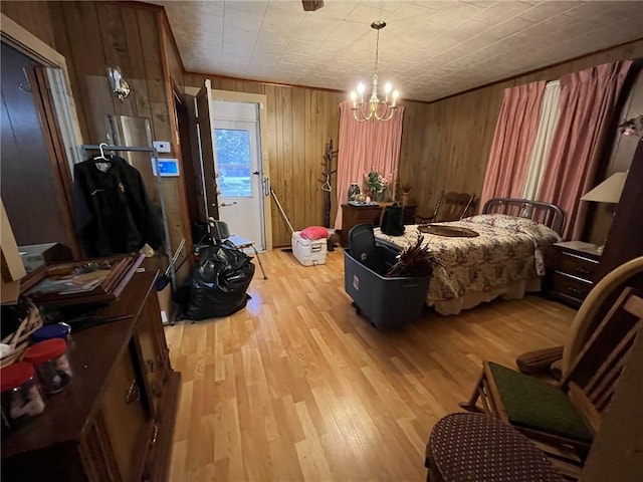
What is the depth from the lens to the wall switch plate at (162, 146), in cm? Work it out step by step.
Edges: (152, 147), (170, 147)
Physical size parallel to the image plane ≈ 14.4 cm
Size in pixels = 170 - 152 = 18 px
Focal length ≈ 270 px
Depth = focal length × physical size / size in pixels = 270 × 14.4 / 18 = 216.0 cm
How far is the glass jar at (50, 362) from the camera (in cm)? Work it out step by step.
Edges: (47, 339), (47, 393)
Physical size parallel to the image plane ≈ 12.9 cm
Size in pixels = 393 - 339 = 54 px
Depth = focal length × physical size / size in pixels = 270 × 12.9 / 54 = 64.5 cm
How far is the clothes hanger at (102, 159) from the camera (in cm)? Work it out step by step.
Edges: (100, 143), (104, 172)
Physical size parallel to the image plane ≈ 19.8 cm
Size in pixels = √((104 - 100)² + (172 - 143)²) = 29 px
Depth = focal length × physical size / size in pixels = 270 × 19.8 / 29 = 184.3 cm
